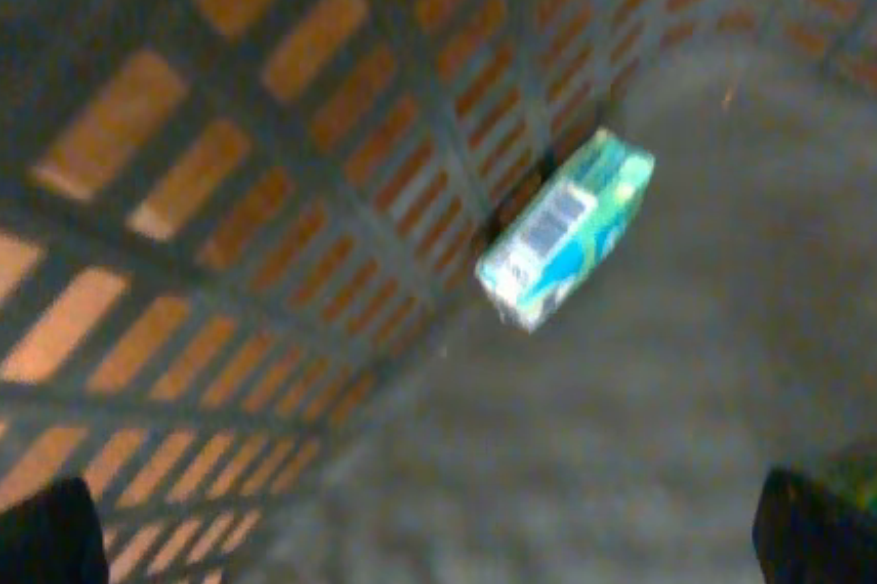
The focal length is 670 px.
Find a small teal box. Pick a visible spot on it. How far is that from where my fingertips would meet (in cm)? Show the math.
Where the fingertips would meet: at (426, 510), depth ~ 9.5 cm
Small teal box: at (568, 228), depth ~ 24.2 cm
Ahead = object depth - fingertip depth = 24.2 - 9.5 = 14.7 cm
Right of the fingertips ~ 5.0 cm
Down from the fingertips ~ -5.0 cm
Distance = sqrt(ahead**2 + right**2 + down**2) = sqrt(14.7**2 + 5.0**2 + (-5.0)**2) = 16.3 cm
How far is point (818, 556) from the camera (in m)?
0.08
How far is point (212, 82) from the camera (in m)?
0.12
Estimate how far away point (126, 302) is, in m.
0.14
